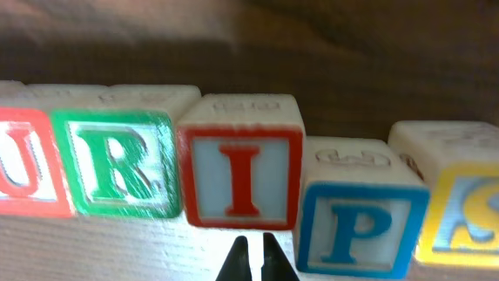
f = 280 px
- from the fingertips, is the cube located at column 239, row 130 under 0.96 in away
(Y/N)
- N
